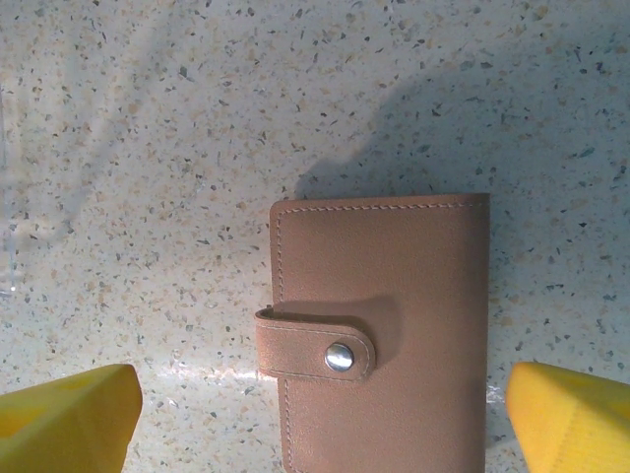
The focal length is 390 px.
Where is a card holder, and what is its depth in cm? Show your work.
Position in the image: (372, 332)
Opposite edges: (257, 333), (486, 333)
Apparent span = 486 − 257 = 229 px
Real span ≈ 7.8 cm
Distance from the camera = focal length × real span / apparent span = 390 × 7.8 / 229 = 13.3 cm
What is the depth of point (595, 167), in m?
0.128
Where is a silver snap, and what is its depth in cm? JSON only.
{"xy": [340, 359], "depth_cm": 12.7}
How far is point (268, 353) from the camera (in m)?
0.139
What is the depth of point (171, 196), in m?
0.160
